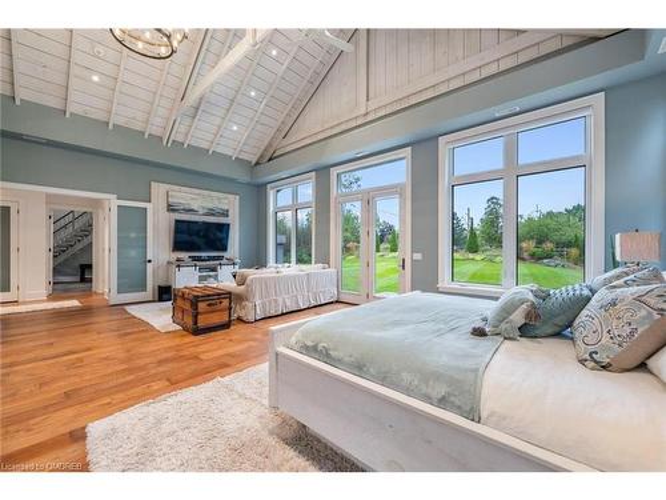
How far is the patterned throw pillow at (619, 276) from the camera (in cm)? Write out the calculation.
Endpoints: (590, 290), (641, 263)
Real size ≈ 32.0 cm
Size in the image = √((641 - 590)² + (290 - 263)²) = 58 px
Focal length ≈ 290 px
Depth = focal length · real size / size in the image = 290 · 32.0 / 58 = 160.0 cm
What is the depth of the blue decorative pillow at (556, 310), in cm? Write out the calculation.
Endpoints: (521, 335), (590, 288)
Real size ≈ 44.2 cm
Size in the image = √((590 - 521)² + (335 - 288)²) = 83 px
Depth = focal length · real size / size in the image = 290 · 44.2 / 83 = 154.4 cm
